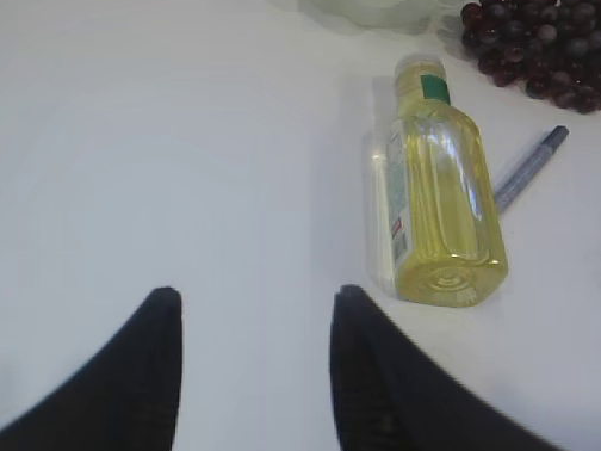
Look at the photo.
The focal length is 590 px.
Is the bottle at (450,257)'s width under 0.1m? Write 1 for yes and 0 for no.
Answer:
1
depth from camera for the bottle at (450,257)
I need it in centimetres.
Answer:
Approximately 35.0cm.
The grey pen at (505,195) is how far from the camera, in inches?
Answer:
The depth is 17.7in.
